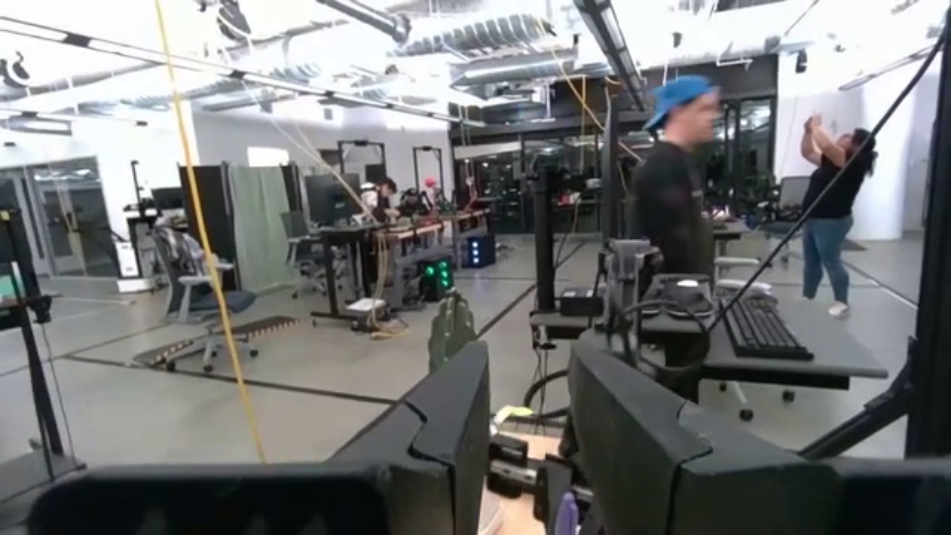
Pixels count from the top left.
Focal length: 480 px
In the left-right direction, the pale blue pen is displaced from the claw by 6.1 cm right.
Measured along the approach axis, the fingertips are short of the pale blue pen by 20.4 cm.
